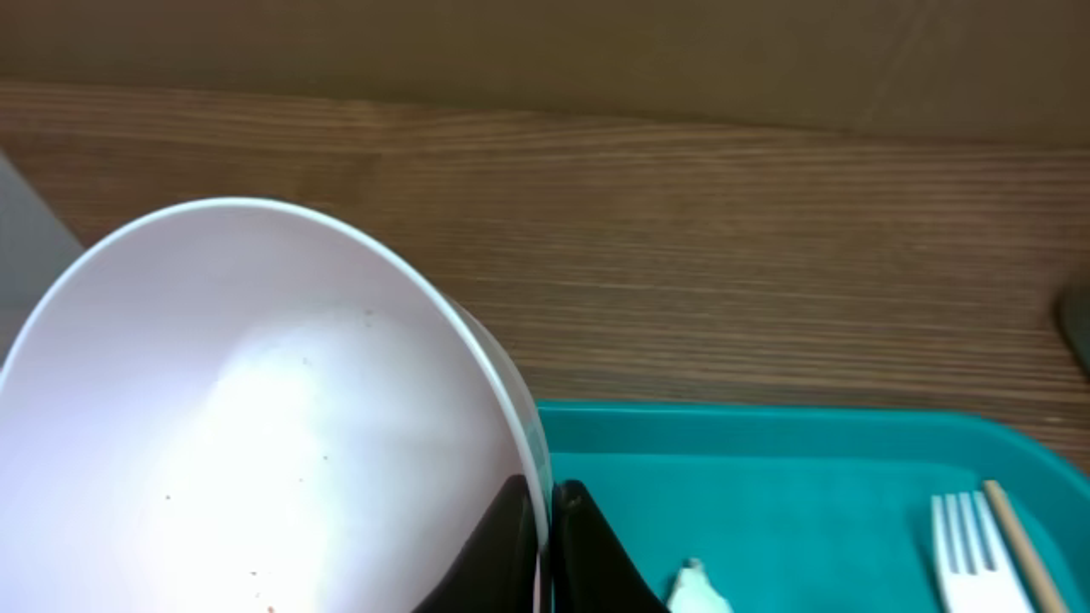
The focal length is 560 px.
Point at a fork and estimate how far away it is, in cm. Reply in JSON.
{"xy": [975, 569], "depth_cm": 17.8}
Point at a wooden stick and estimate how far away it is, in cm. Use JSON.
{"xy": [1024, 554], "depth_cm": 18.0}
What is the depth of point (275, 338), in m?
0.135
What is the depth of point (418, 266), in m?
0.256
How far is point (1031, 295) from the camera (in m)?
0.251
